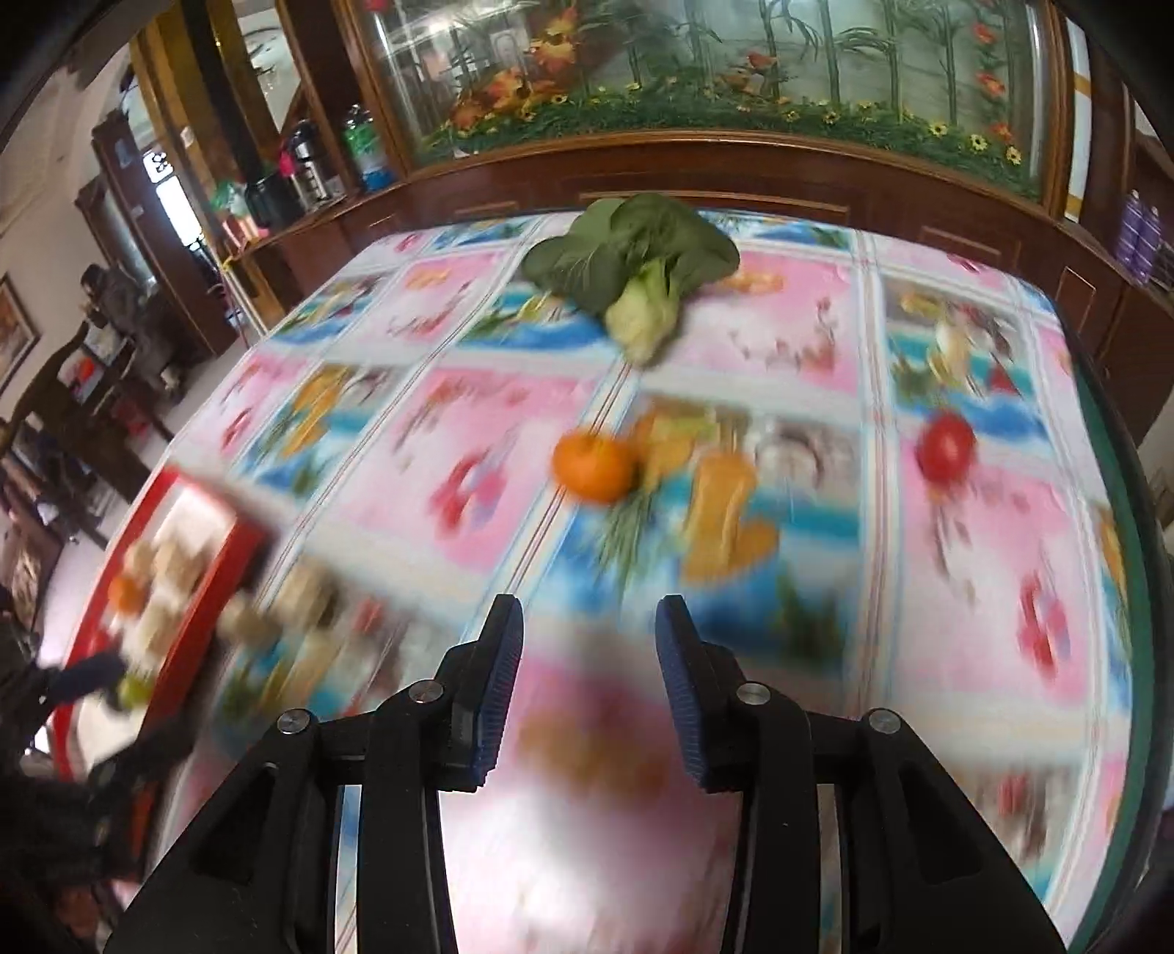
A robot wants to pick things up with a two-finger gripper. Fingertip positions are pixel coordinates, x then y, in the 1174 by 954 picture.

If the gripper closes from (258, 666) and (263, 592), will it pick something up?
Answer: Yes

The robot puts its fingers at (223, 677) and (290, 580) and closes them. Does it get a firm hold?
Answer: Yes

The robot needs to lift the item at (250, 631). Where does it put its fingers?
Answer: [[241, 668], [274, 590]]

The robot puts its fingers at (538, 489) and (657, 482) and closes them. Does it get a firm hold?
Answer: Yes

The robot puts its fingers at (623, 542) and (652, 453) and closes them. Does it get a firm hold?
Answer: No

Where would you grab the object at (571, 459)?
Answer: [[541, 481], [652, 488]]

